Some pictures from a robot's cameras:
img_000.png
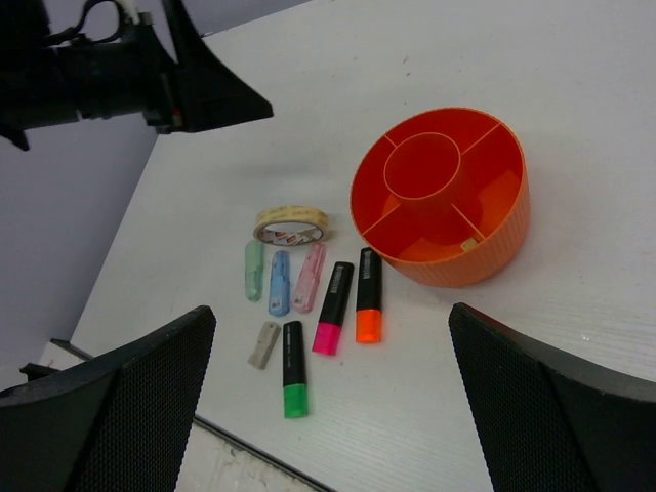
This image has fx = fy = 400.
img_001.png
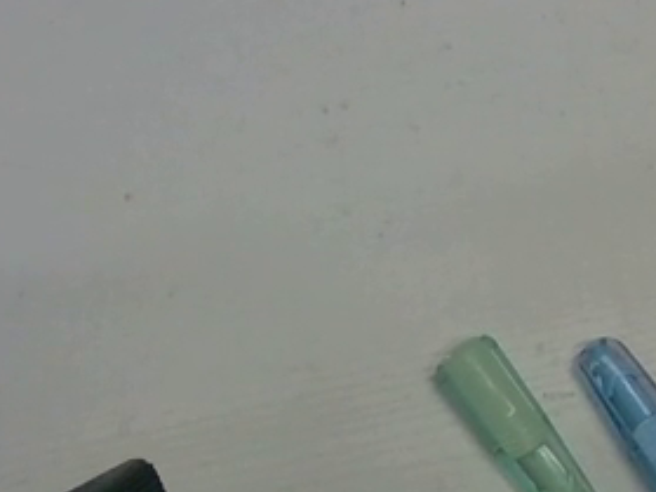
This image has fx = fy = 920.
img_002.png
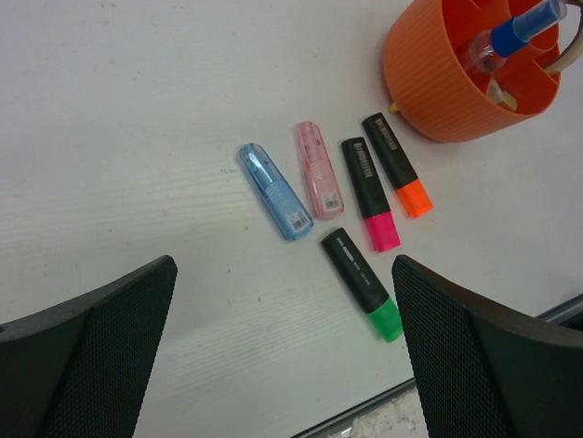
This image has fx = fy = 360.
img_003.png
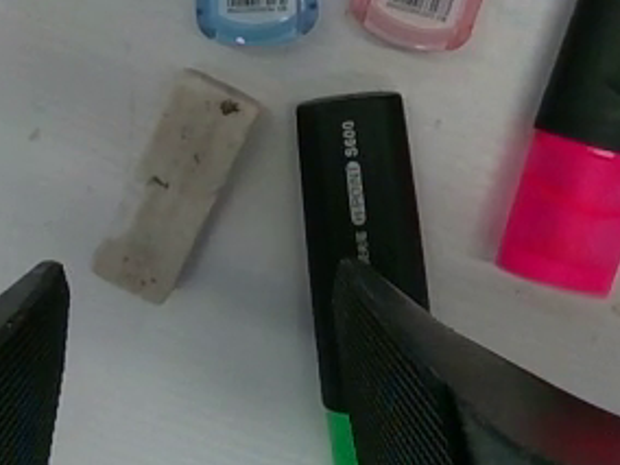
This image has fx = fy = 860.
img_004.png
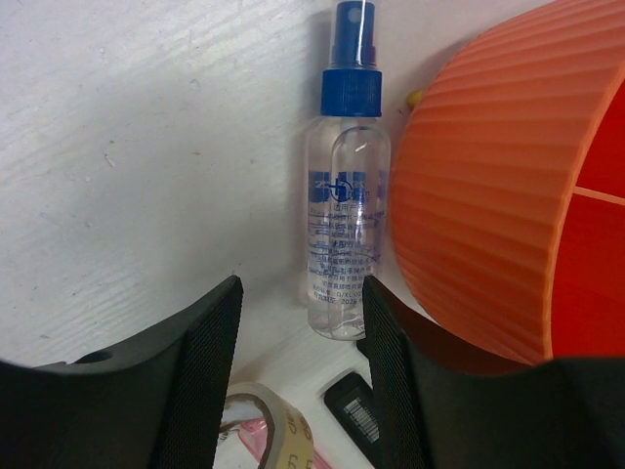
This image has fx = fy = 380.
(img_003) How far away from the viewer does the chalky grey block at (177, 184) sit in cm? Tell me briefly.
Looks like 19.9 centimeters.

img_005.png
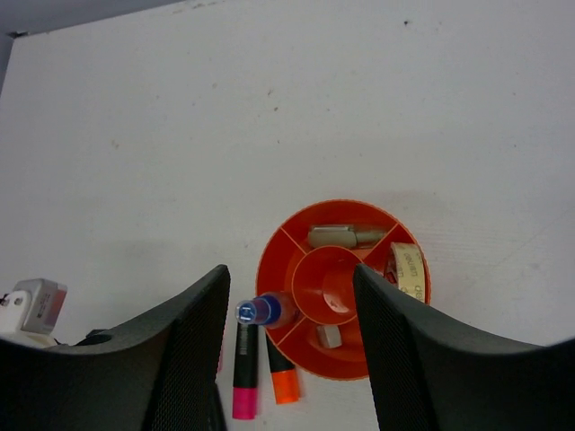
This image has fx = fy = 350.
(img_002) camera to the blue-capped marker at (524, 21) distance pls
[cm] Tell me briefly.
Depth: 23.7 centimeters.

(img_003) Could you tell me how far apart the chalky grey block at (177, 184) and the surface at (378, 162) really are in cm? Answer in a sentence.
I get 4.7 centimeters.

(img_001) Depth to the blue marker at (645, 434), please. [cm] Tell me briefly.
33.4 centimeters, roughly.

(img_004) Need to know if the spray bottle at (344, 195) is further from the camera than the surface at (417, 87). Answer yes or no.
No

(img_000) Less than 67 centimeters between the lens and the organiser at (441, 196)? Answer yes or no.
Yes

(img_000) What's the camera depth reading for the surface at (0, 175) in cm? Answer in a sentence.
The depth is 68.2 centimeters.

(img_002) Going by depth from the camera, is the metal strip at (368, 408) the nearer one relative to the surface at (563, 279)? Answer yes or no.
Yes

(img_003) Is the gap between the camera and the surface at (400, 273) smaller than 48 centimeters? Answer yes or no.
Yes

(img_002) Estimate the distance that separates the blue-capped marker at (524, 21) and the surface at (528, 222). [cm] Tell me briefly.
About 26.0 centimeters.

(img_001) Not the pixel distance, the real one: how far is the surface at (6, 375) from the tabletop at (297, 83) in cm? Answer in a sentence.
It's about 16.4 centimeters.

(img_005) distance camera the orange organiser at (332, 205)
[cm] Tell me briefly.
About 32.0 centimeters.

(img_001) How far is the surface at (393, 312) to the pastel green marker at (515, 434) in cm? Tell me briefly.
Looks like 7.0 centimeters.

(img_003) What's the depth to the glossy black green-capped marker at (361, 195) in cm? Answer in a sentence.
It's about 19.5 centimeters away.

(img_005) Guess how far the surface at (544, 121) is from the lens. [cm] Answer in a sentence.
That's 35.7 centimeters.

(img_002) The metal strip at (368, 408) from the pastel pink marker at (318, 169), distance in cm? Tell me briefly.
20.5 centimeters or so.

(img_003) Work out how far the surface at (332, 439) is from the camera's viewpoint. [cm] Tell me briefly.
21.4 centimeters from the camera.

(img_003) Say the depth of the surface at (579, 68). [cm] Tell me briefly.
Around 18.5 centimeters.

